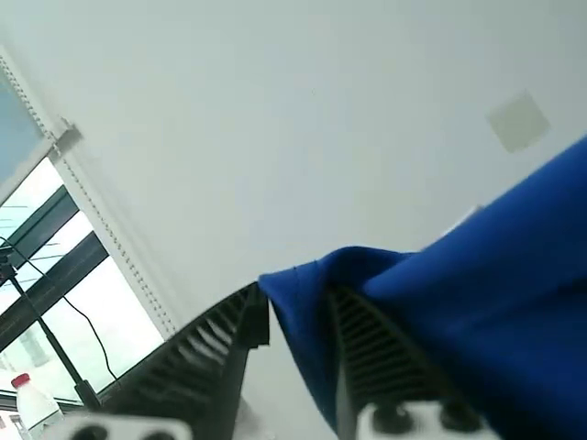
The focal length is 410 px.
100 centimetres: is the spot at pixel x=125, y=340 farther than that from the camera?
Answer:
Yes
checking depth order, the spot at pixel x=20, y=30 or the spot at pixel x=182, y=339 nearer the camera?
Answer:
The spot at pixel x=182, y=339, by the look of it.
What's the distance from my viewpoint to the spot at pixel x=254, y=389? Round it.
Answer:
Approximately 63 centimetres.
The spot at pixel x=316, y=96 — depth? Round it.
Answer:
I'd say 63 centimetres.
Could you estimate how far the spot at pixel x=216, y=203 is from the camera? Round it.
Answer:
Maybe 68 centimetres.
What's the depth of the spot at pixel x=46, y=258 in this frame? Round it.
Answer:
Depth: 217 centimetres.
